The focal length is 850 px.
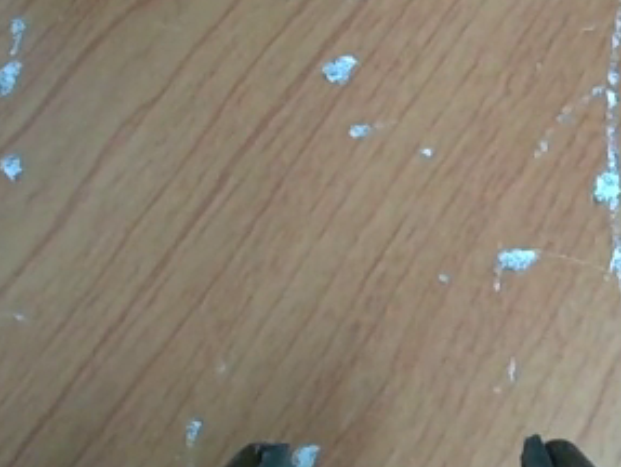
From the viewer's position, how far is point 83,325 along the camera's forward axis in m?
0.14

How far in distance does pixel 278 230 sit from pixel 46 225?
39 mm

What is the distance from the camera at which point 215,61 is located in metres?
0.15

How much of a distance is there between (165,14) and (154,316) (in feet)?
0.18

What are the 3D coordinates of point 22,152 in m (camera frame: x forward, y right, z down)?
(0.152, -0.050, -0.014)

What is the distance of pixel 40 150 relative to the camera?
15.2 centimetres

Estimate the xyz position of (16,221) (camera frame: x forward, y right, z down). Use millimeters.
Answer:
(149, -50, -2)

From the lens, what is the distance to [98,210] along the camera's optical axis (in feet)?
0.49

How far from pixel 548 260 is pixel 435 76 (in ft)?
0.13

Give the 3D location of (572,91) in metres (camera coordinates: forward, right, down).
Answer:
(0.149, 0.047, -0.026)

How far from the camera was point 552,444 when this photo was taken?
9.0 centimetres

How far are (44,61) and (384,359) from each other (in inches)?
3.17

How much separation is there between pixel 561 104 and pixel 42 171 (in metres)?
0.09

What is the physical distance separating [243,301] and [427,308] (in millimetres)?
31

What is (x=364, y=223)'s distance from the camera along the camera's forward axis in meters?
0.15

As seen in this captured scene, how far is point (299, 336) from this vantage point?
0.14m

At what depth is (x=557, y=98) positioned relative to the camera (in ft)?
0.49

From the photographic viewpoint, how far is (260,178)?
14.9 centimetres
